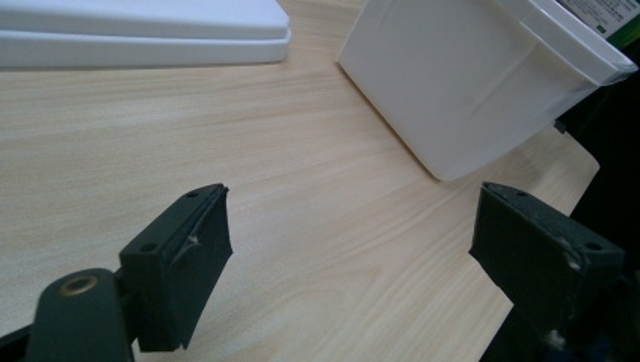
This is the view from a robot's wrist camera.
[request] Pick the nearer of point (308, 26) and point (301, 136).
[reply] point (301, 136)
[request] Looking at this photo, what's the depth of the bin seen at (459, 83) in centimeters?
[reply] 26.7 centimetres
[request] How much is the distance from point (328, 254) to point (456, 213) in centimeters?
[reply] 15.1 centimetres
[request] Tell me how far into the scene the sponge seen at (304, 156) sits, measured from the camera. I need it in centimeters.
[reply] I'd need a view that shows the sponge, and this one doesn't.
